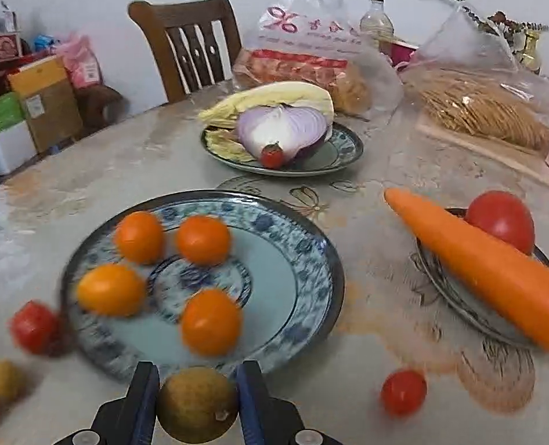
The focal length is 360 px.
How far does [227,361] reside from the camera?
17.2cm

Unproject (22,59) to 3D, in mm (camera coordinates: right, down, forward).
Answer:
(-1207, -914, 1367)

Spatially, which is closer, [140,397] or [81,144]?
[140,397]

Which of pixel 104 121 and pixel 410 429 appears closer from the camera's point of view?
pixel 410 429

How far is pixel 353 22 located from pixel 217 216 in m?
0.69

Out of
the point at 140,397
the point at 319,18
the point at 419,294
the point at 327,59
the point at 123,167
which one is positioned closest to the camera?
the point at 140,397

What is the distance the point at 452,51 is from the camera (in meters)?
0.54

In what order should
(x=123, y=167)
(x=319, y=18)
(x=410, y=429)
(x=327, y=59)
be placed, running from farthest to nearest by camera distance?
1. (x=319, y=18)
2. (x=327, y=59)
3. (x=123, y=167)
4. (x=410, y=429)

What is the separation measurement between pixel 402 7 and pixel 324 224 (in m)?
0.96

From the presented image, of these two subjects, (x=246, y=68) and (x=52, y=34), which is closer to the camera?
(x=246, y=68)

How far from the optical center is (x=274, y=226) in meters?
0.26

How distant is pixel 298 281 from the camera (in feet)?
0.73

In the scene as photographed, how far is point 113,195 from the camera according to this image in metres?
0.32

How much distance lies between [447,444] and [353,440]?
5.5 cm

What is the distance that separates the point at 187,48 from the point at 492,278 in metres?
0.85

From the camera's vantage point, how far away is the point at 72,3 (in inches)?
52.25

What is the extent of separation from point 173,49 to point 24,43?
1471mm

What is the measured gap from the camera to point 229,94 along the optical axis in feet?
1.95

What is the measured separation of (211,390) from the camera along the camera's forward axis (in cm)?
10.1

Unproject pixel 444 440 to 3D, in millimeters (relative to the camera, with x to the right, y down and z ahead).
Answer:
(96, 106, 147)

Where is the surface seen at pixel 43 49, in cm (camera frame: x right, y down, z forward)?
(-114.9, -100.0, 146.2)

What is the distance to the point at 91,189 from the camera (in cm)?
32.4

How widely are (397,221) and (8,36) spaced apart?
1.95 metres
